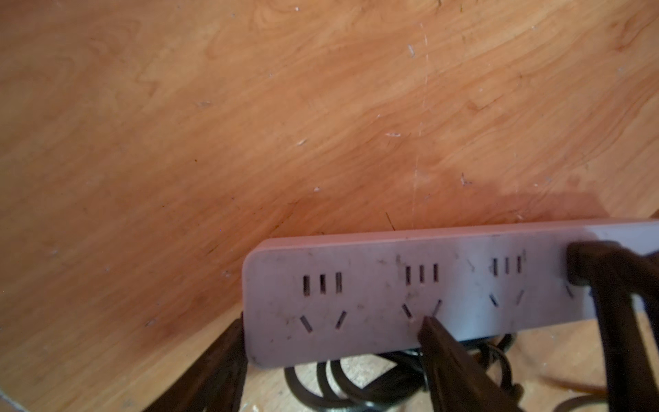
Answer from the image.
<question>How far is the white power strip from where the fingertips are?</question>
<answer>0.7 inches.</answer>
